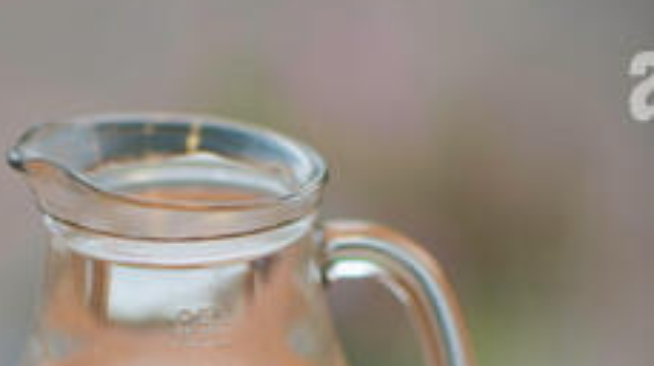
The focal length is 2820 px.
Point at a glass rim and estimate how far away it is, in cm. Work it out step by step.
Position in the image: (195, 144)
Opposite edges: (12, 144), (324, 181)
Size in the image = √((324 - 12)² + (181 - 144)²) = 314 px
Actual size ≈ 9.2 cm
Distance from the camera = focal length × actual size / size in the image = 2820 × 9.2 / 314 = 82.6 cm
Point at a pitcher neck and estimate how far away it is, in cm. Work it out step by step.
Position in the image: (167, 278)
Opposite edges: (44, 290), (312, 267)
Size in the image = √((312 - 44)² + (290 - 267)²) = 269 px
Actual size ≈ 7.5 cm
Distance from the camera = focal length × actual size / size in the image = 2820 × 7.5 / 269 = 78.6 cm
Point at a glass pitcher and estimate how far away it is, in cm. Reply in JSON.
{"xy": [209, 338], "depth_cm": 79.0}
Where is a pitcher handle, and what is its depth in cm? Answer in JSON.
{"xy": [435, 344], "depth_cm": 83.3}
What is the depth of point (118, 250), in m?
0.79
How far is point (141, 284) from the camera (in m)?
0.79
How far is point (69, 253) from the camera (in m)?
0.80
